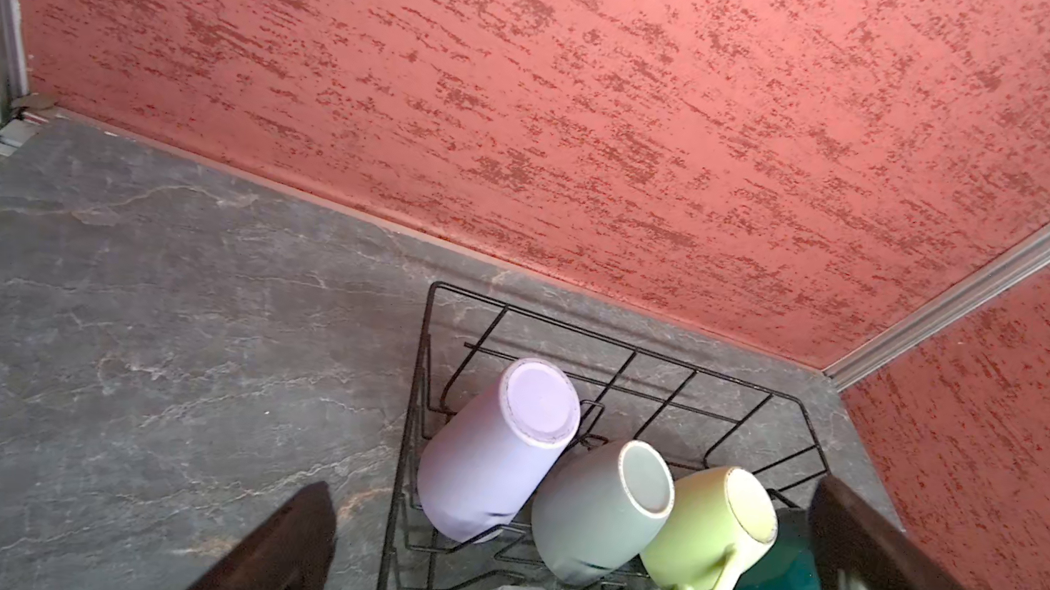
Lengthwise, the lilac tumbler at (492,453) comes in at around 0.144 meters.
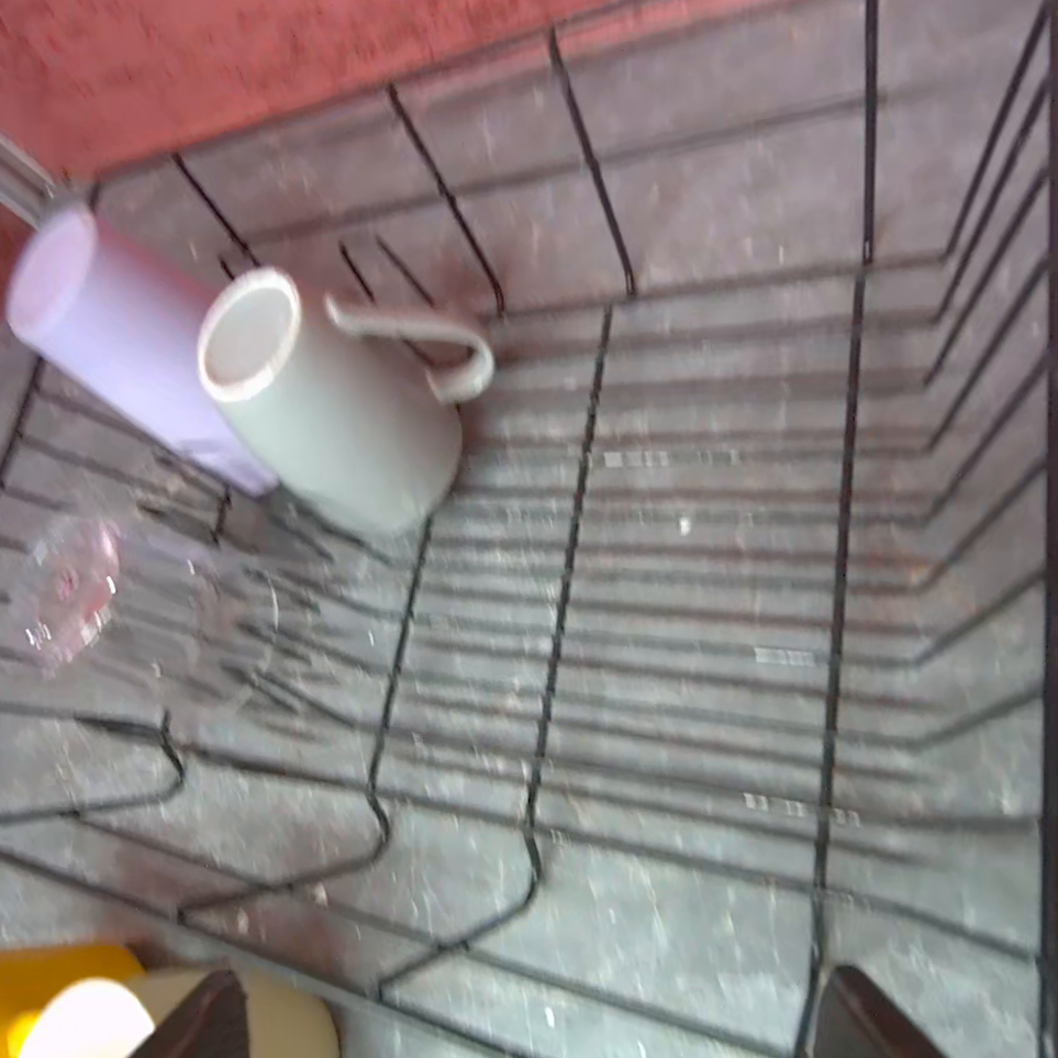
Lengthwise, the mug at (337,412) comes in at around 0.119 meters.
